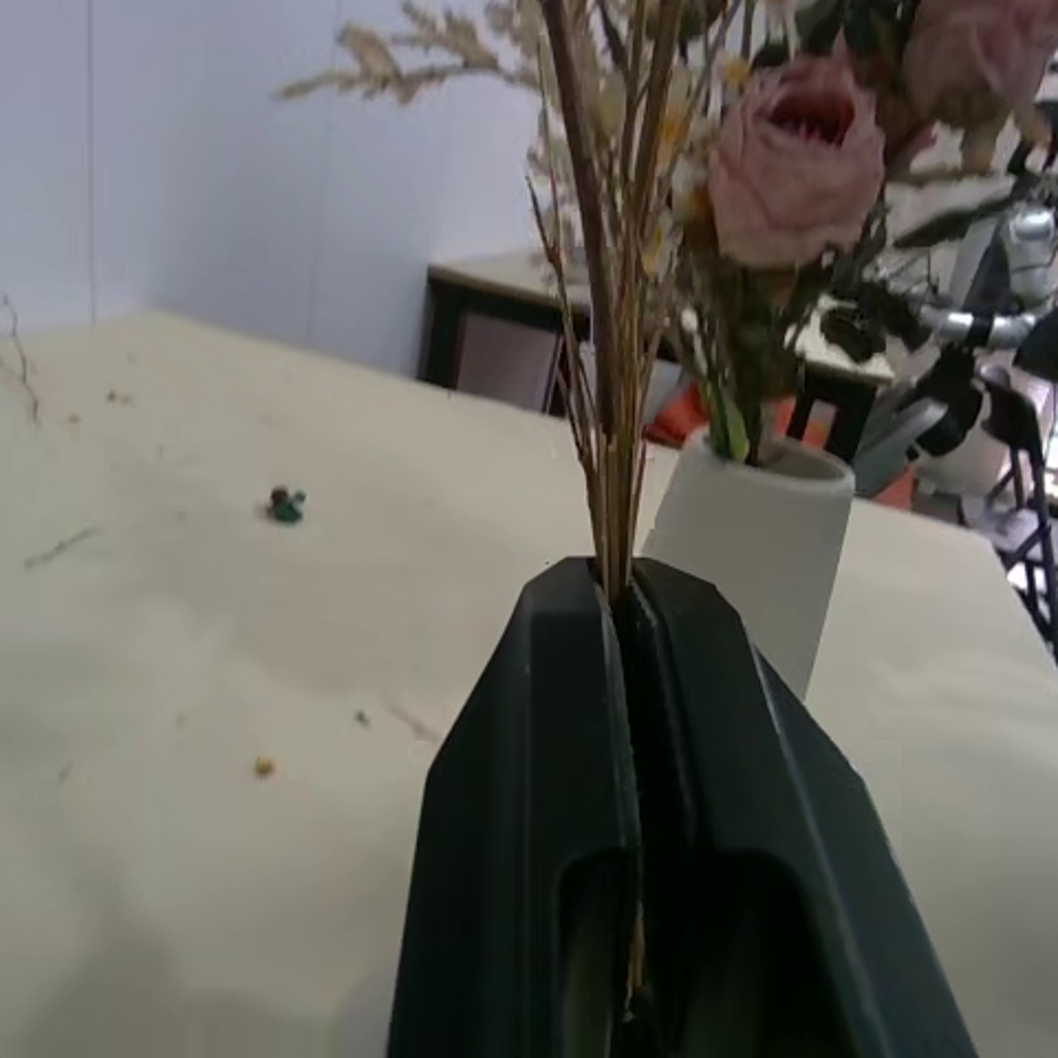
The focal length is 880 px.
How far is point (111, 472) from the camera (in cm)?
50.0
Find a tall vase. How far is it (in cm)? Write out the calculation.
Pixel: (792, 541)
Edge pixels: (650, 533), (834, 579)
Apparent size = √((834 − 650)² + (579 − 533)²) = 190 px
Physical size ≈ 6.2 cm
Distance = focal length × physical size ÷ apparent size = 880 × 6.2 ÷ 190 = 28.7 cm
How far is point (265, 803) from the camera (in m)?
0.299
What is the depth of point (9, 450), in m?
0.501
